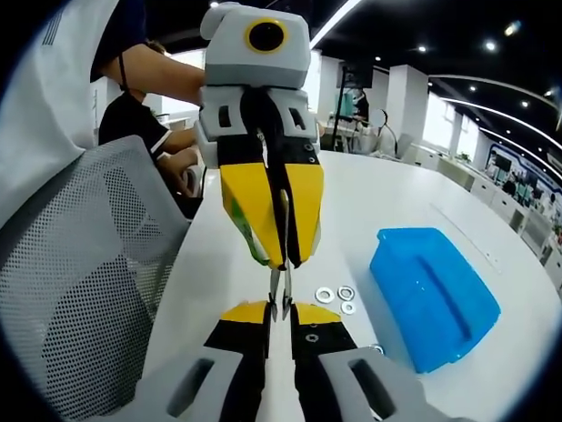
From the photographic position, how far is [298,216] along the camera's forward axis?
0.08 meters

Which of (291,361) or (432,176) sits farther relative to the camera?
(432,176)

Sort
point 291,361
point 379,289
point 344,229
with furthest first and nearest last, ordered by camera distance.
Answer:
point 344,229 > point 379,289 > point 291,361

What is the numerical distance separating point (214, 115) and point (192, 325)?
169mm

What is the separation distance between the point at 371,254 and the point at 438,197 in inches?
18.41

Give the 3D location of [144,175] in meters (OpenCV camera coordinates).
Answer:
(-0.184, -0.050, 0.209)

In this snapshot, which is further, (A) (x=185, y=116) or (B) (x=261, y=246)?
(A) (x=185, y=116)

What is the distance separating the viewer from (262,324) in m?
0.08

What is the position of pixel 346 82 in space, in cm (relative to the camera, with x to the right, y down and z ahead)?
(69.0, -136.6, 161.8)

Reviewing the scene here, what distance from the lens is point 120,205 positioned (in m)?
0.17

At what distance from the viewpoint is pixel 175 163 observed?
85.7 cm

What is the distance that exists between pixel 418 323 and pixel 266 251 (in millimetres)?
156

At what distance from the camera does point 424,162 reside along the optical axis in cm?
262.4

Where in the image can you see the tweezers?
(274, 285)

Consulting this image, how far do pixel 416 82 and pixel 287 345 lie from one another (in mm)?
4777

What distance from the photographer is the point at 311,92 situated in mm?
3596

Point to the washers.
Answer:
[324, 294]

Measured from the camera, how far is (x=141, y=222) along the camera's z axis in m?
0.20

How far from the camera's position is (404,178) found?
1.927 ft

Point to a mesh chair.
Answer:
(82, 294)
